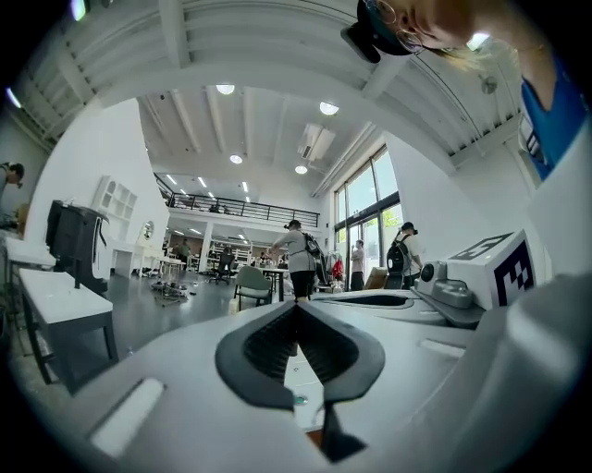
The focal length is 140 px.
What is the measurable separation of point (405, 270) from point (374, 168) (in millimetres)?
3647

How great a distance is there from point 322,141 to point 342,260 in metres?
4.478

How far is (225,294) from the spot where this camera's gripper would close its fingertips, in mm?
3524

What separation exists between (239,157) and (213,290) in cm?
505.2

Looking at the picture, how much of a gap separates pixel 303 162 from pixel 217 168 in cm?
450.3

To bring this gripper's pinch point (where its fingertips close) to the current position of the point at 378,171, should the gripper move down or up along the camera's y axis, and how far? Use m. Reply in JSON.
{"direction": "up", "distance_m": 1.951}

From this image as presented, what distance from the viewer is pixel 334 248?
5.787 meters

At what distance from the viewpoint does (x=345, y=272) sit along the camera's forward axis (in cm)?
482.2

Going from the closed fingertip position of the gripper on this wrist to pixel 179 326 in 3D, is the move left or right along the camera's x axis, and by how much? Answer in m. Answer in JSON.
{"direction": "left", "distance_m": 1.308}

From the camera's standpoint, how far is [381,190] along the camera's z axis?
360.8 cm

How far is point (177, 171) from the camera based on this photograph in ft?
19.093

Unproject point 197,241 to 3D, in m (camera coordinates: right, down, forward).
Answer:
(-5.287, 0.511, 6.657)

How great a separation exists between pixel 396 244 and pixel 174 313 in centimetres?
309.4

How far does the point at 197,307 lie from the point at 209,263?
458.1cm

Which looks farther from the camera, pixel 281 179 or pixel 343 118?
pixel 281 179

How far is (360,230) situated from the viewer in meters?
4.401

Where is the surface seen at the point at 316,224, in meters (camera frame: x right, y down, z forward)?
(1.132, -0.382, 7.197)

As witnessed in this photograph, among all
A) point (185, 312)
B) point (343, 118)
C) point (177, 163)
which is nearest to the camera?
point (185, 312)

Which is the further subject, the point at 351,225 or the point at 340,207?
the point at 340,207

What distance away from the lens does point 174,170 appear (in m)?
5.772

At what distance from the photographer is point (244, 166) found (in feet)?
22.363

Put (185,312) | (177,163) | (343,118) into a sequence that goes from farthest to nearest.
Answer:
(177,163)
(343,118)
(185,312)

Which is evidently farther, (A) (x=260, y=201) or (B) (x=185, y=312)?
(A) (x=260, y=201)

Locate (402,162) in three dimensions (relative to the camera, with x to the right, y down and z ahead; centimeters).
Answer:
(248.0, -161.9, 253.8)

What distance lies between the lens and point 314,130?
13.367ft

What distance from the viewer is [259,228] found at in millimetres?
6402

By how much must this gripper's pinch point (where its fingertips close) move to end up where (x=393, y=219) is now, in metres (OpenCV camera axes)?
(2.524, -0.384, 3.037)
